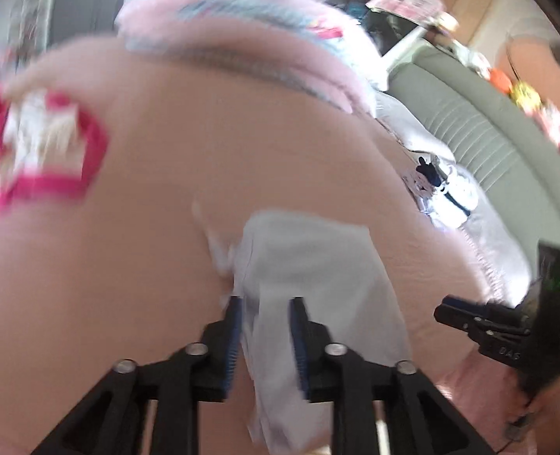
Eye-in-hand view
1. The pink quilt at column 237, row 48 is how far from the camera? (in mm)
578 mm.
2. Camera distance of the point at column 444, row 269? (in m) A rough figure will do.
Its depth is about 0.41 m.
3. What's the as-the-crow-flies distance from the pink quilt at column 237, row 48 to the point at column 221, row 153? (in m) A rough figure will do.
That's roughly 0.49 m.
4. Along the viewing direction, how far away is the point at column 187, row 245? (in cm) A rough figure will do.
It's roughly 23 cm from the lens.
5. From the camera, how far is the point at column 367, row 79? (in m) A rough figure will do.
I'd estimate 0.73 m.
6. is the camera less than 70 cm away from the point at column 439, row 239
yes
